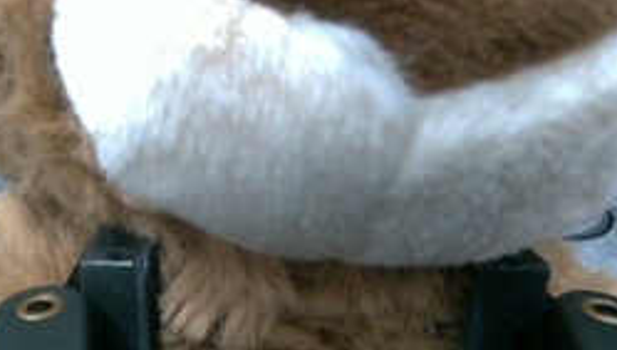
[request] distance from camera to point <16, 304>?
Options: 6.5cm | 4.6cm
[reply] 6.5cm
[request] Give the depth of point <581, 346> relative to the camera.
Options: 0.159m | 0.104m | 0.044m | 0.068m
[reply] 0.068m
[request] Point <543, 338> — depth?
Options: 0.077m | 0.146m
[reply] 0.077m
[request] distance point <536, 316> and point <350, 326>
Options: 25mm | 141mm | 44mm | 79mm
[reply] 25mm
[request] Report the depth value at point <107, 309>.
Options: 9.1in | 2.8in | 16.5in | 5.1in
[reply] 2.8in
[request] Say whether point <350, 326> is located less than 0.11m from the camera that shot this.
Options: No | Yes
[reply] Yes
